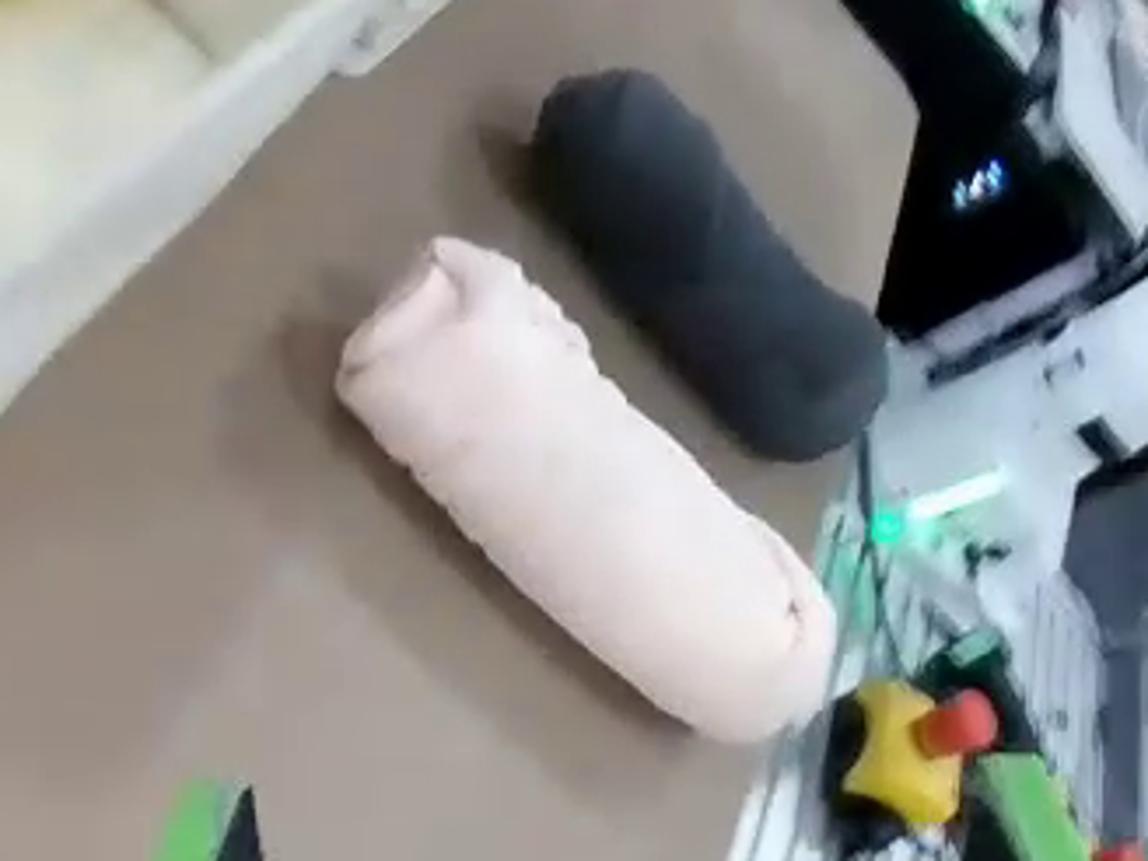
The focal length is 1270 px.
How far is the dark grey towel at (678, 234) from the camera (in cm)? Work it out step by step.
Actual size ≈ 21.3 cm
Edge pixels: (553, 90), (854, 436)
Size in the image = √((854 - 553)² + (436 - 90)²) = 459 px
Depth = focal length · actual size / size in the image = 1270 · 21.3 / 459 = 58.9 cm
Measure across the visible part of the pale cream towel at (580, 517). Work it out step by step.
Actual size ≈ 7.5 cm
Edge pixels: (516, 580), (667, 434)
Size in the image = √((667 - 516)² + (580 - 434)²) = 210 px
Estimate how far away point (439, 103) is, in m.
0.552
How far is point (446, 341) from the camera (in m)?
0.407
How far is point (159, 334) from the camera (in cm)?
39.5
